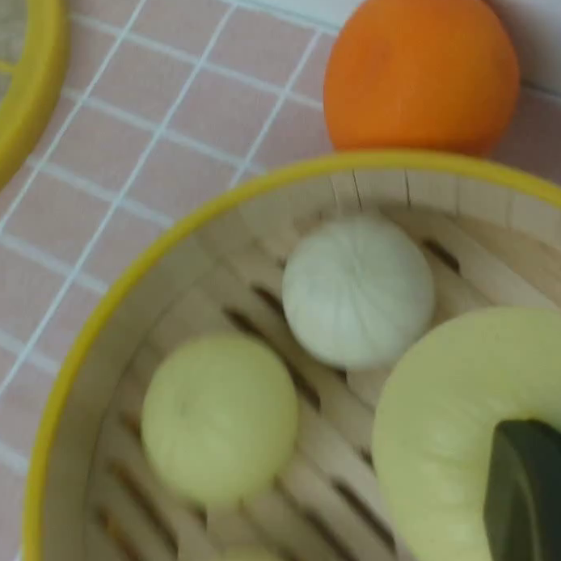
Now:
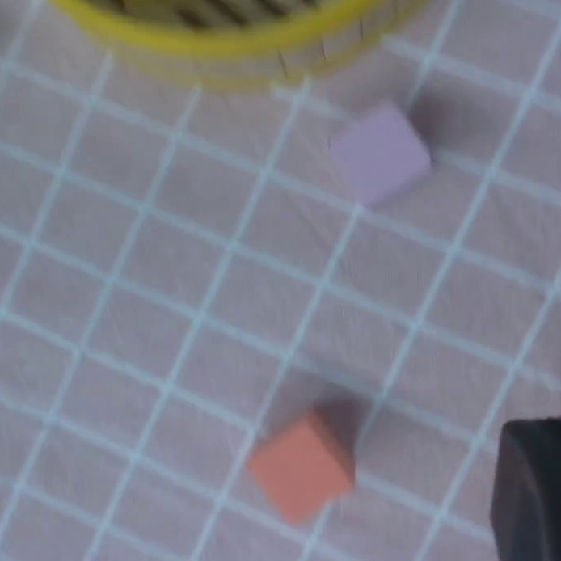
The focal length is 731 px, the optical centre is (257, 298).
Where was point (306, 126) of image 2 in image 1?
out of view
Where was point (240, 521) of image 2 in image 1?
out of view
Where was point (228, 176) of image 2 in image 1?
out of view
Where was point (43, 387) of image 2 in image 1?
out of view
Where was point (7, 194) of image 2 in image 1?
out of view
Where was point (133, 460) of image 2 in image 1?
out of view
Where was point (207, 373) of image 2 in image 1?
out of view
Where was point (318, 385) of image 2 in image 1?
out of view
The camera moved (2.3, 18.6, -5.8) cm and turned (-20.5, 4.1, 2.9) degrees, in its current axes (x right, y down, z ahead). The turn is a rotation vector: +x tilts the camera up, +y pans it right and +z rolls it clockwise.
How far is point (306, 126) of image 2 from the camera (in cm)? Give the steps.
In image 1: out of view, so can't triangulate
Depth by eye ≈ 35.9 cm
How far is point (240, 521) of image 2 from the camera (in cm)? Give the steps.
In image 1: out of view, so can't triangulate
Depth by eye ≈ 37.0 cm
